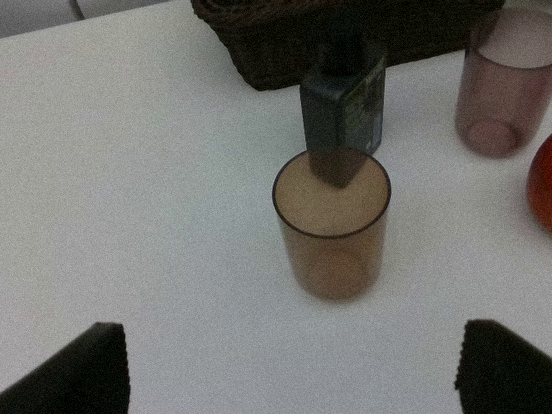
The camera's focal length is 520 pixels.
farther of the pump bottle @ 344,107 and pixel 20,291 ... Pixel 20,291.
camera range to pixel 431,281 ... 37.7 cm.
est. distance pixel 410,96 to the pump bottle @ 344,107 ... 15.1 cm.
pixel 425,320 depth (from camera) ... 36.1 cm.
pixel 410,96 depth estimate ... 49.2 cm.
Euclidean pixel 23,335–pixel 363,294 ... 25.6 cm.
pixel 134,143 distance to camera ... 50.4 cm.
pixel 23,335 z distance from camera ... 39.9 cm.
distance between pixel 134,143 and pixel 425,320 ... 30.9 cm.
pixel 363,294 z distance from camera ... 37.8 cm.
